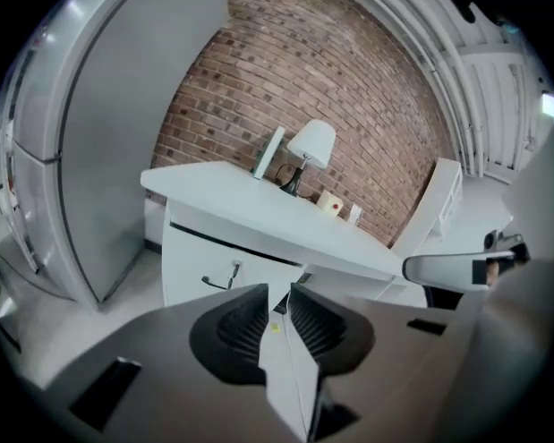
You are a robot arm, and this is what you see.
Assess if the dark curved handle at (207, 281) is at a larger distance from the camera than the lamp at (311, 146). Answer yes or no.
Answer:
No.
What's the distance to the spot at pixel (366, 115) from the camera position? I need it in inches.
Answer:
Around 25 inches.
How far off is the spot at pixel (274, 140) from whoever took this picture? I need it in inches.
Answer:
Around 19 inches.
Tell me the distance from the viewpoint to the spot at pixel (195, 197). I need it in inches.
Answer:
Around 6 inches.
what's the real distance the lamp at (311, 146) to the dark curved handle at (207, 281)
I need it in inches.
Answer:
Around 22 inches.
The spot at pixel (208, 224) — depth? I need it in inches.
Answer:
Around 9 inches.
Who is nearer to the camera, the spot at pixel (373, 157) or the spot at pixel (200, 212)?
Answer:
The spot at pixel (200, 212).
